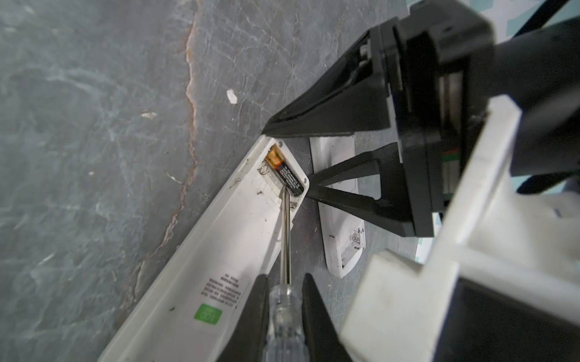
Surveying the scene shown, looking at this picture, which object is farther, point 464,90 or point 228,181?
point 228,181

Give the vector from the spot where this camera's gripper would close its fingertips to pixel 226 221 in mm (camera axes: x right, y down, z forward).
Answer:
(-31, -25, 18)

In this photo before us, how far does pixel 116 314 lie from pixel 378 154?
0.17 meters

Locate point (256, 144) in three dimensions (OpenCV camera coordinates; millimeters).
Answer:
(-19, -17, 134)

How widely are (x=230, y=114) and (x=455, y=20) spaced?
106 mm

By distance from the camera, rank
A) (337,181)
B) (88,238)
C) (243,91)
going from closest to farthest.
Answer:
(88,238), (243,91), (337,181)

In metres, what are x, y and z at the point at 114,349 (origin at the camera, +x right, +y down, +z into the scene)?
(-0.074, 0.072, 0.088)

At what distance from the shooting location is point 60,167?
0.08 meters

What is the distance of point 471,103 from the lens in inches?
2.71

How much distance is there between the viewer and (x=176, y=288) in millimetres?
98

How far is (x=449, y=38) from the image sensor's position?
61 mm

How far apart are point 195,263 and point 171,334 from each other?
1.20 inches

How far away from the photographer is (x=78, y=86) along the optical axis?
0.08 metres

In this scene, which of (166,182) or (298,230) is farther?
(298,230)

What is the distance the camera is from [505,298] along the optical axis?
0.145 ft

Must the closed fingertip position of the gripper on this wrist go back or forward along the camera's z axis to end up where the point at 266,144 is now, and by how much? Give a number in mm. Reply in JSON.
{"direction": "forward", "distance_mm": 34}

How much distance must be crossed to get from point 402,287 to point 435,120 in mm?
63

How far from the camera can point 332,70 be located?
0.12m

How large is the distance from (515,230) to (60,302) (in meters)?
0.16

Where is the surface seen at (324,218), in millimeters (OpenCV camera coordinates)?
(37, 40, 190)

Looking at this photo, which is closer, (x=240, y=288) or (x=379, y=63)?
(x=379, y=63)

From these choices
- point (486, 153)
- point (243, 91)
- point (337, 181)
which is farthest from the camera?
point (337, 181)

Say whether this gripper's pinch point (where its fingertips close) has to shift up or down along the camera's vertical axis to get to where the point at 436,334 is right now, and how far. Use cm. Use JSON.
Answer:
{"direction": "up", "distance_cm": 1.6}

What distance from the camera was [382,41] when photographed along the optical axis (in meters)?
0.09

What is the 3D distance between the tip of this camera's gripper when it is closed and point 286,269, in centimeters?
0.8

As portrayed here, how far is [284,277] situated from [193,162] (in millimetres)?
72

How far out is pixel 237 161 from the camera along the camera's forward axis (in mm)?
129
